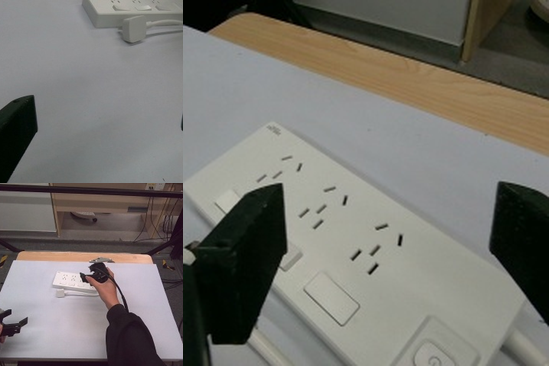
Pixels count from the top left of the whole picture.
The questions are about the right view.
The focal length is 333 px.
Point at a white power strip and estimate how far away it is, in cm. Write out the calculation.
Position in the image: (344, 229)
Edge pixels: (312, 328), (396, 202)
Span in pixels = √((396 - 312)² + (328 - 202)²) = 151 px
True span ≈ 8.6 cm
Depth = focal length · true span / span in pixels = 333 · 8.6 / 151 = 19.0 cm
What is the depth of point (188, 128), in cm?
30.2
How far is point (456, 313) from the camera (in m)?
0.16
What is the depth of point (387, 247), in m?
0.19
